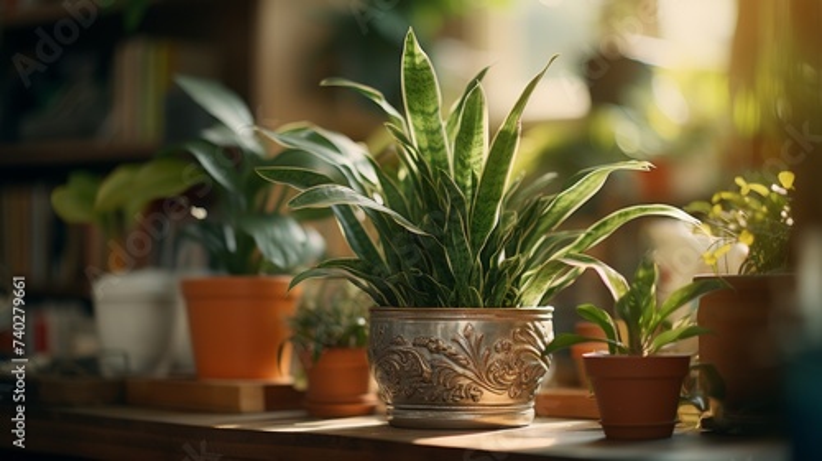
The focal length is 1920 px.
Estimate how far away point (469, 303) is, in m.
1.98
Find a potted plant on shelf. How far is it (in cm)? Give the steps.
Location: (449, 249)
Opposite edges: (406, 38), (515, 423)
Size in the image = sqrt((515 - 406)^2 + (423 - 38)^2) = 400 px
Real size: about 41.5 cm
Distance from the camera = focal length * real size / size in the image = 1920 * 41.5 / 400 = 199.2 cm
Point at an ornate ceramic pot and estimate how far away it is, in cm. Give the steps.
Location: (459, 364)
Opposite edges: (370, 366), (548, 363)
Size in the image = sqrt((548 - 370)^2 + (366 - 363)^2) = 178 px
Real size: about 18.2 cm
Distance from the camera = focal length * real size / size in the image = 1920 * 18.2 / 178 = 196.3 cm
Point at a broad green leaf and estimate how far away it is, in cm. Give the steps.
Location: (498, 168)
Opposite edges: (472, 247), (554, 56)
Size in the image = sqrt((554 - 472)^2 + (247 - 56)^2) = 208 px
Real size: about 21.5 cm
Distance from the camera = focal length * real size / size in the image = 1920 * 21.5 / 208 = 198.5 cm
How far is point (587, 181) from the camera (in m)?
1.98
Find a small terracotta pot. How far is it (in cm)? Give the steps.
Location: (239, 325)
Opposite edges: (183, 280), (286, 363)
Size in the image = sqrt((286 - 183)^2 + (363 - 280)^2) = 132 px
Real size: about 15.7 cm
Distance from the camera = focal length * real size / size in the image = 1920 * 15.7 / 132 = 228.4 cm
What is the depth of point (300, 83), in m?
3.47
